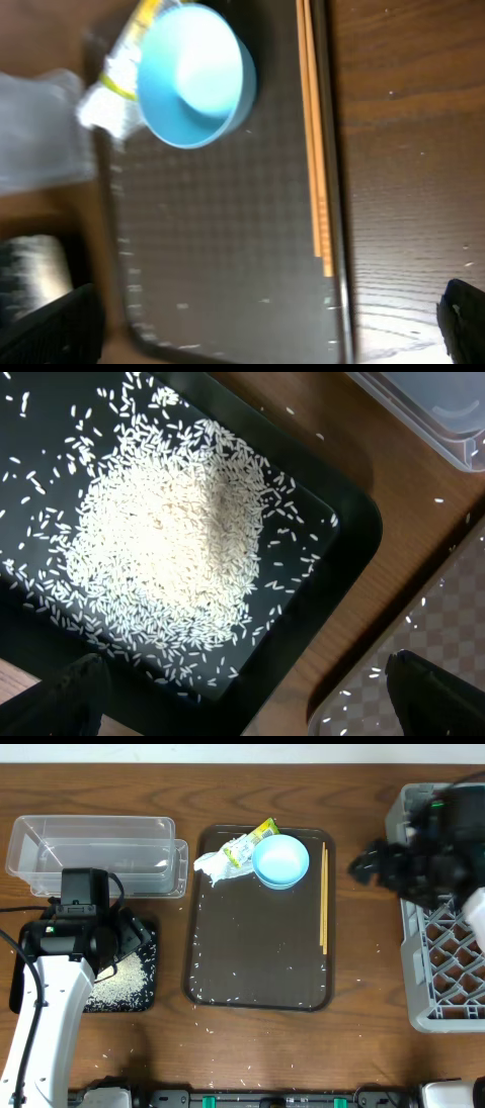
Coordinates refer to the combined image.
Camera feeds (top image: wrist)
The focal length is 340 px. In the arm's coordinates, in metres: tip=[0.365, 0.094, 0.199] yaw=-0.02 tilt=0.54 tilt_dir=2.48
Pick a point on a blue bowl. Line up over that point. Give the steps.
Blue bowl: pixel (193, 77)
Where the gripper would land: (377, 204)
Offset right in the picture ≈ -0.182 m
Offset up in the picture ≈ 0.116 m
Picture right, in the arm's axes = (cos(yaw), sin(yaw)) = (cos(-0.02), sin(-0.02)) = (1.000, -0.020)
Picture up, in the arm's axes = (-sin(yaw), cos(yaw)) = (0.020, 1.000)
Move = offset right * picture right + offset up * picture up = -0.182 * (1.000, -0.020) + 0.116 * (0.020, 1.000) = (-0.180, 0.120) m
Goal = tip + move = (0.365, 0.094) + (-0.180, 0.120) = (0.185, 0.214) m
Distance to move = sqrt((-0.180)^2 + 0.120^2) = 0.216 m
Lined up to begin with (within 0.02 m)? 0.216 >= 0.02, so no
